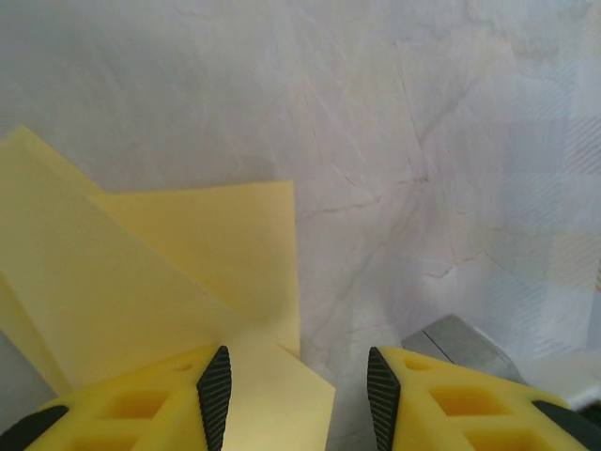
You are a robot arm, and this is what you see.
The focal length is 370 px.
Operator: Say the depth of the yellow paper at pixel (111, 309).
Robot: 3.2 in.
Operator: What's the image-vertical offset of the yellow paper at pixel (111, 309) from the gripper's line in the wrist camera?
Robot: Up by 0.8 in.
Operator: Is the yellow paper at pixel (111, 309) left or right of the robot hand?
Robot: Left.
